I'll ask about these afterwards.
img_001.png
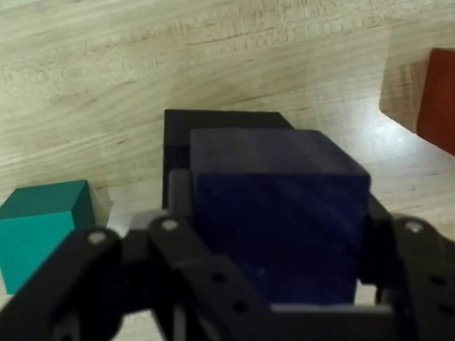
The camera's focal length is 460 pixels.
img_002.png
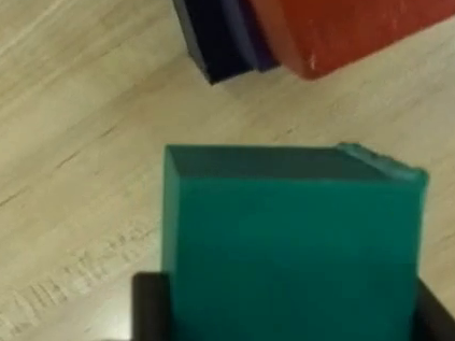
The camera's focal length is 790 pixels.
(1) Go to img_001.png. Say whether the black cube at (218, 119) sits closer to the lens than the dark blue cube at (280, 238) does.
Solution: no
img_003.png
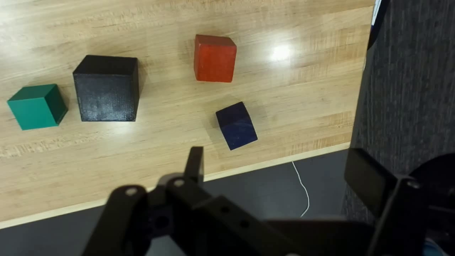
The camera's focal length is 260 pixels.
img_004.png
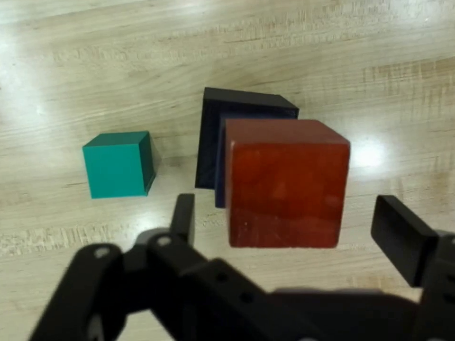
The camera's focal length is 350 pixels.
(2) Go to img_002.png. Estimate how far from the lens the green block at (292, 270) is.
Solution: I'd estimate 14.5 centimetres.
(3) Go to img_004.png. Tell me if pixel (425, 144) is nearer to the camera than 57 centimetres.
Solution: yes
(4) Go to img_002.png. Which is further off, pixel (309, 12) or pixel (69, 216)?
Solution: I think pixel (69, 216).
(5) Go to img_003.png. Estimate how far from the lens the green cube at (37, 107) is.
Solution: Around 33.6 centimetres.
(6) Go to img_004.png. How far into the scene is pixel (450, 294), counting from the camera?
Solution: 8.6 centimetres.
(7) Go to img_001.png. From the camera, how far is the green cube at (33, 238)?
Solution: 23.1 centimetres from the camera.
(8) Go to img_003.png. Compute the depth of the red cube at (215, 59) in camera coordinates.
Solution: About 33.8 centimetres from the camera.
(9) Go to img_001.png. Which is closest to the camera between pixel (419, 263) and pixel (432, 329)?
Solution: Pixel (432, 329), I think.
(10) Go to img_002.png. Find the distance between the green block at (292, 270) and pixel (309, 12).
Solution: ~9.2 centimetres
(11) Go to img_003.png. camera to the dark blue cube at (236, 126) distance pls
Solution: Approximately 40.9 centimetres.
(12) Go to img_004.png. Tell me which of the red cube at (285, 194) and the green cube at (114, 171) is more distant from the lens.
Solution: Looks like the green cube.
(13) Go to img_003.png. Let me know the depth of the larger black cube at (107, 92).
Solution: The depth is 31.6 centimetres.
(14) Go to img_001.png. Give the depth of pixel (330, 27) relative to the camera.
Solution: Roughly 25.5 centimetres.
